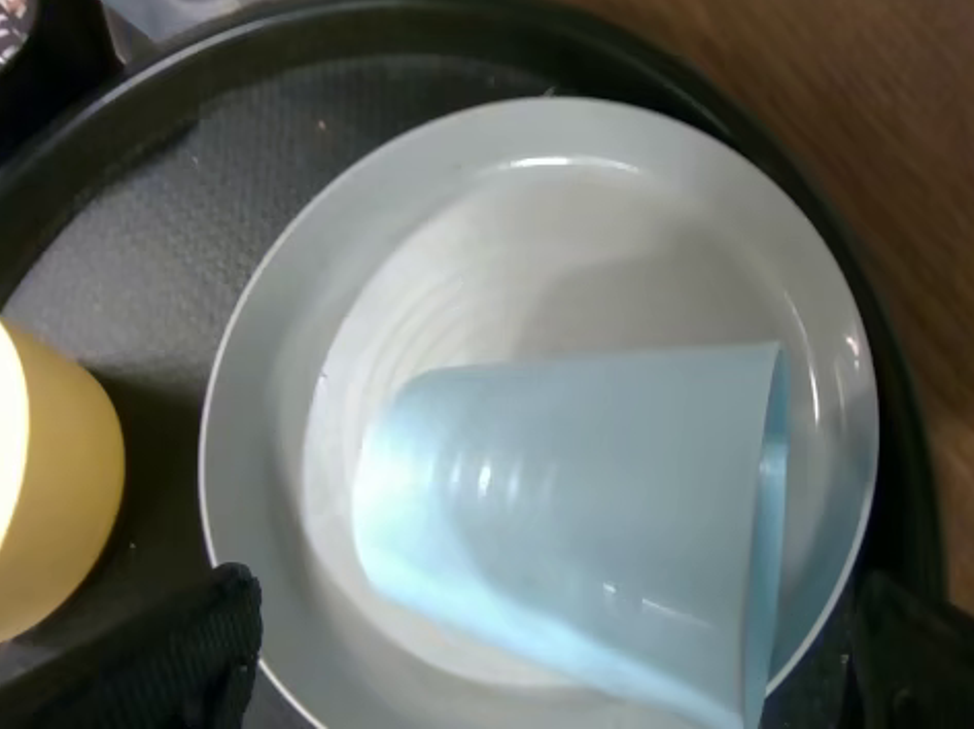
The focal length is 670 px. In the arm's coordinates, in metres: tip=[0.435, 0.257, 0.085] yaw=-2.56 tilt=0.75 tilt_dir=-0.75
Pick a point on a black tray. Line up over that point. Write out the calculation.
Black tray: at (110, 241)
Going straight down, the gripper lands at: (625, 580)
Offset right in the image ≈ -0.199 m
Offset up in the image ≈ 0.121 m
Image right, in the arm's axes = (cos(yaw), sin(yaw)) = (cos(-2.56), sin(-2.56)) = (-0.836, -0.549)
Image up, in the arm's axes = (-sin(yaw), cos(yaw)) = (0.549, -0.836)
Move = offset right × image right + offset up × image up = -0.199 × (-0.836, -0.549) + 0.121 × (0.549, -0.836) = (0.233, 0.008) m
Goal = tip + move = (0.435, 0.257) + (0.233, 0.008) = (0.668, 0.265) m
Length of the move = √(0.233² + 0.008²) = 0.233 m
Lined up before the move (within 0.02 m)? 0.233 ≥ 0.02, so no
